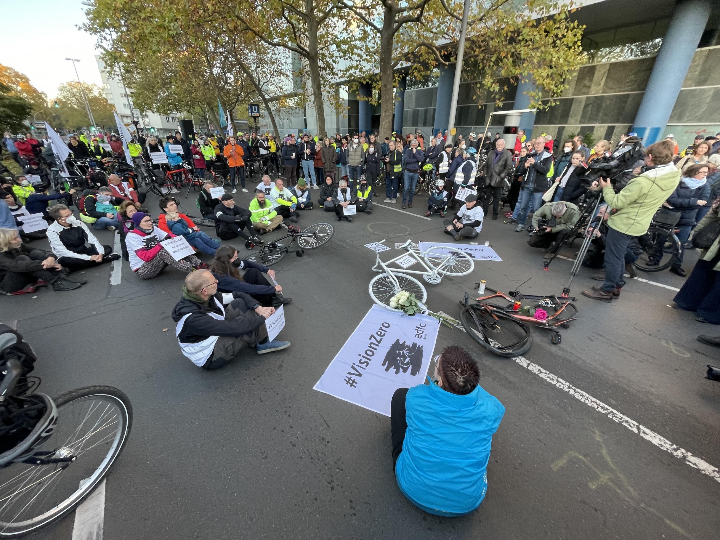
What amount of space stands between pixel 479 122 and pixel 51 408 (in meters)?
23.4

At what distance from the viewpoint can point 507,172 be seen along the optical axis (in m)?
8.38

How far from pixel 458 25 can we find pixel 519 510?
61.8 feet

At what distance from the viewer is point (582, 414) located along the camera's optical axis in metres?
2.95

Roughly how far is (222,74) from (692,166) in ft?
89.4

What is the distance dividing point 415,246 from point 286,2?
12105 mm

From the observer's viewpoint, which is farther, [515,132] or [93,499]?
[515,132]

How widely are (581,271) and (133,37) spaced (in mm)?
15748

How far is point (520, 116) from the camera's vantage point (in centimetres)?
1433

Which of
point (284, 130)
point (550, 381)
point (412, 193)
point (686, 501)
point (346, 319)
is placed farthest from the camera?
point (284, 130)

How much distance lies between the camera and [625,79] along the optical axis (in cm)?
1419

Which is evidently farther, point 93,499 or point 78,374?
point 78,374

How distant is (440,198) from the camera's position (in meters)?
9.52

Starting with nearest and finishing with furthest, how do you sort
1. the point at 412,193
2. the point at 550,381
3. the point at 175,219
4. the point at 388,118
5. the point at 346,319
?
the point at 550,381
the point at 346,319
the point at 175,219
the point at 412,193
the point at 388,118

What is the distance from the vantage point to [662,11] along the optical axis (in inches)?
481

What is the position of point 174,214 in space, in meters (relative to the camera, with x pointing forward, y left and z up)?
(6.05, 3.78, 1.14)

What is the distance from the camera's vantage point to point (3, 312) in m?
4.78

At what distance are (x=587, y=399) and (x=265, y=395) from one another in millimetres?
3408

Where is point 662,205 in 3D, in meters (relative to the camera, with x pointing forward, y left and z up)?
(6.04, -6.17, 1.32)

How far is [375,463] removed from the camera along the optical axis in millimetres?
2510

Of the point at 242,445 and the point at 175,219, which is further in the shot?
the point at 175,219

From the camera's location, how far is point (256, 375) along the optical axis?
344 cm

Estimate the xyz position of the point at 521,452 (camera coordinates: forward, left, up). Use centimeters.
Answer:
(260, -141, -159)
